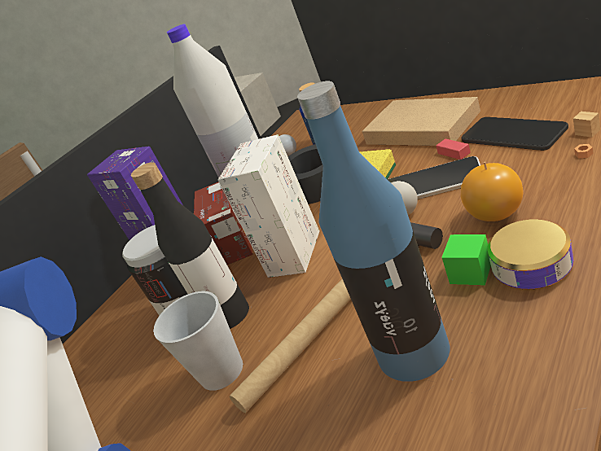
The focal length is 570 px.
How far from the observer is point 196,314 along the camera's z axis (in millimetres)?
673

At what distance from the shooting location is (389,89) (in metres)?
1.30

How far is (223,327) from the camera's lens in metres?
0.63

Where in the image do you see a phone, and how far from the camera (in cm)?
[515,133], 85.6 cm

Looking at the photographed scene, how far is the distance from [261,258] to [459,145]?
1.149 feet

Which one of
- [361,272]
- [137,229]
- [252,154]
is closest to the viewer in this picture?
[361,272]

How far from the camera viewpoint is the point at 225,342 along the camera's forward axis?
63.6 centimetres

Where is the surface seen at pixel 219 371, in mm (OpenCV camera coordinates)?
(-90, 162, 640)

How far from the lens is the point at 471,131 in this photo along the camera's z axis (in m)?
0.91

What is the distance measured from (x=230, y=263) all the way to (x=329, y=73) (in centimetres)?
66.3

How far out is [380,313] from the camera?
521 mm

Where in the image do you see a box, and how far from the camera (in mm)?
(270, 206), 721 mm

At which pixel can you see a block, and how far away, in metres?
(586,124), 0.785 metres

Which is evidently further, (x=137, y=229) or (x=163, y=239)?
(x=137, y=229)

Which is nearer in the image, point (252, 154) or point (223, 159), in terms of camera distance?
point (252, 154)

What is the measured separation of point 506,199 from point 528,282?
121 millimetres

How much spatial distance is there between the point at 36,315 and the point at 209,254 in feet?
1.03

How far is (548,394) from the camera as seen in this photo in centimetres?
50.3

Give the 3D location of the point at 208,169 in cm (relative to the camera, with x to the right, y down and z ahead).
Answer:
(-20.6, -12.4, 128.0)

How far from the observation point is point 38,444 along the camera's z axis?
31.1 centimetres

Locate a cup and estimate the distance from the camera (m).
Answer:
[203, 346], 0.613 m
